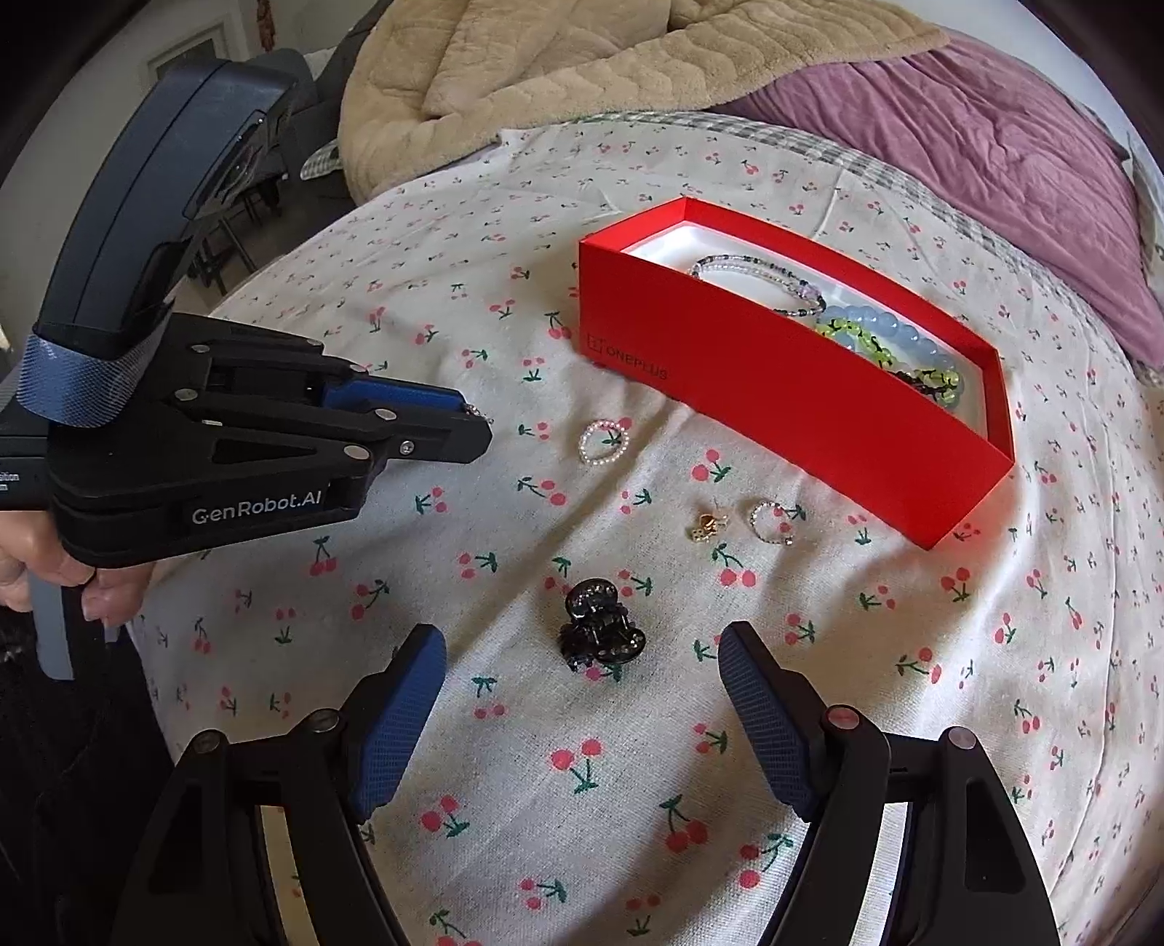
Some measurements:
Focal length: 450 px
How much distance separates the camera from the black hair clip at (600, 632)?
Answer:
~118 millimetres
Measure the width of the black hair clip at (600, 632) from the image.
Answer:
~21 millimetres
